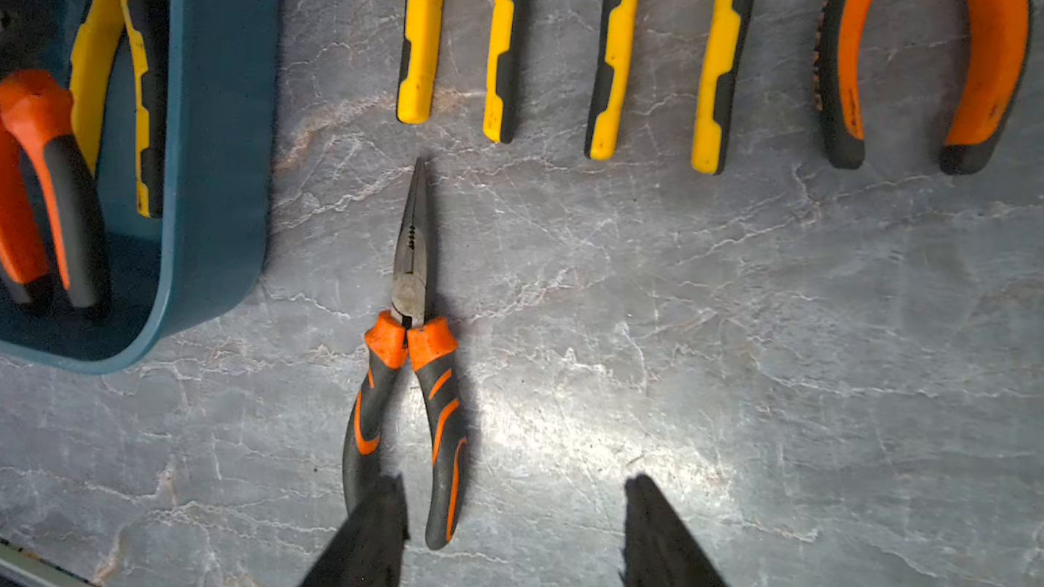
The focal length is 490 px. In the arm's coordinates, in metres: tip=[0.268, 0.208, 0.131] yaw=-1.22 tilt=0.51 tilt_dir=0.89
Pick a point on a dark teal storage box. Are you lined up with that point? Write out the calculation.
Dark teal storage box: at (226, 105)
Spot straight below the gripper: (589, 346)
Offset right in the picture ~ -0.149 m
Offset up in the picture ~ 0.095 m
Picture right, in the arm's axes = (cos(yaw), sin(yaw)) = (cos(-1.22), sin(-1.22)) = (0.344, -0.939)
Picture up, in the arm's axes = (-sin(yaw), cos(yaw)) = (0.939, 0.344)
Move = offset right * picture right + offset up * picture up = -0.149 * (0.344, -0.939) + 0.095 * (0.939, 0.344) = (0.038, 0.173) m
New position = tip + move = (0.268, 0.208) + (0.038, 0.173) = (0.306, 0.381) m
Distance to move = sqrt(0.038**2 + 0.173**2) = 0.177 m
Lined up (within 0.02 m)? 0.177 >= 0.02, so no
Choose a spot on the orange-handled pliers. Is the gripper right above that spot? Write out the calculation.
Orange-handled pliers: at (9, 187)
Spot straight below the gripper: (589, 346)
Offset right in the picture ~ -0.244 m
Offset up in the picture ~ 0.061 m
Picture right, in the arm's axes = (cos(yaw), sin(yaw)) = (cos(-1.22), sin(-1.22)) = (0.344, -0.939)
Picture up, in the arm's axes = (-sin(yaw), cos(yaw)) = (0.939, 0.344)
Move = offset right * picture right + offset up * picture up = -0.244 * (0.344, -0.939) + 0.061 * (0.939, 0.344) = (-0.027, 0.250) m
New position = tip + move = (0.268, 0.208) + (-0.027, 0.250) = (0.241, 0.458) m
Distance to move = sqrt((-0.027)**2 + 0.250**2) = 0.251 m
Lined up (within 0.02 m)? 0.251 >= 0.02, so no
